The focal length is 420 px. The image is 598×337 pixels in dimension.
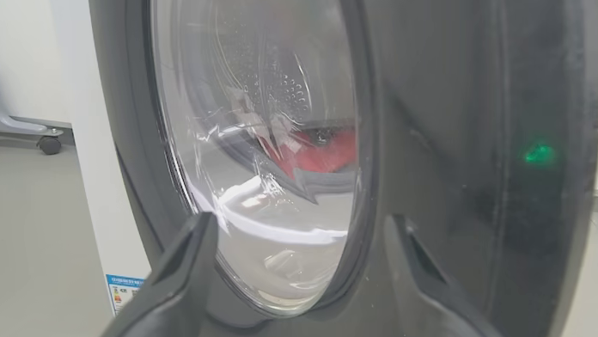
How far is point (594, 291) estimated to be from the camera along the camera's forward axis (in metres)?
0.856

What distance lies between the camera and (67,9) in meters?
0.451

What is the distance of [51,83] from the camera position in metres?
1.231

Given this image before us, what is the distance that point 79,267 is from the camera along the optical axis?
2.697 ft

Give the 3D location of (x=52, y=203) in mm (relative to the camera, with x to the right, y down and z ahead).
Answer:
(-597, 86, 1026)

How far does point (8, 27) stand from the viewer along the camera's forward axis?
1.158 m

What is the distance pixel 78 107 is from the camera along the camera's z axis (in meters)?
0.497

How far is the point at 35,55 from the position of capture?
1.194m

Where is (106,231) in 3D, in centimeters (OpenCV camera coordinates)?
(-25.9, 8.6, 57.0)

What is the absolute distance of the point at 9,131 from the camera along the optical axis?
1.296 metres

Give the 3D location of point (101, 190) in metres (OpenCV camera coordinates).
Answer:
(-0.252, 0.029, 0.543)

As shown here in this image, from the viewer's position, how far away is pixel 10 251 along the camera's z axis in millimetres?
851
